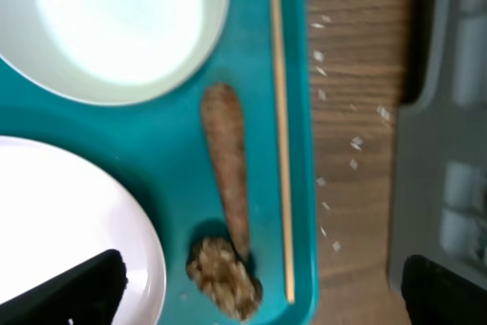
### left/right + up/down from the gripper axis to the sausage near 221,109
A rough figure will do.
The gripper should go 3 cm to the left and 2 cm up.

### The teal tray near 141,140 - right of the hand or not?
no

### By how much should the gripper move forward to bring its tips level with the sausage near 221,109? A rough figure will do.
The sausage near 221,109 is 11 cm ahead.

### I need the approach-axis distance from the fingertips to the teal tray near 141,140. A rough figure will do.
Estimated 11 cm.

